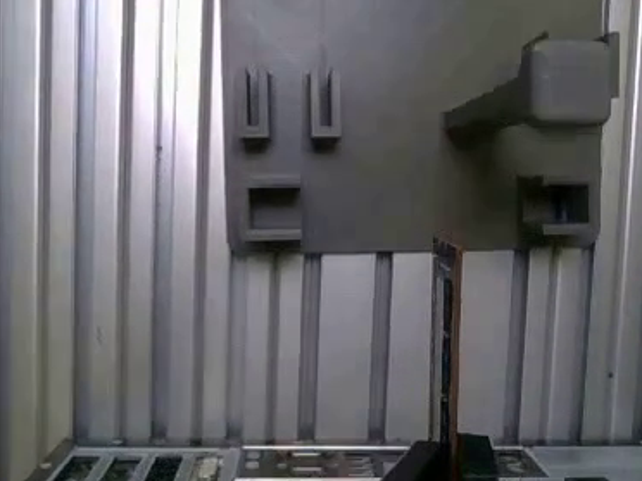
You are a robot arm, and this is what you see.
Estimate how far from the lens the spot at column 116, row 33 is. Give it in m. 0.357
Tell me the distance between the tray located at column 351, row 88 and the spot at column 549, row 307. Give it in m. 0.166
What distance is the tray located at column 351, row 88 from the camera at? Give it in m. 0.359
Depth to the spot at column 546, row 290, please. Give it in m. 0.378
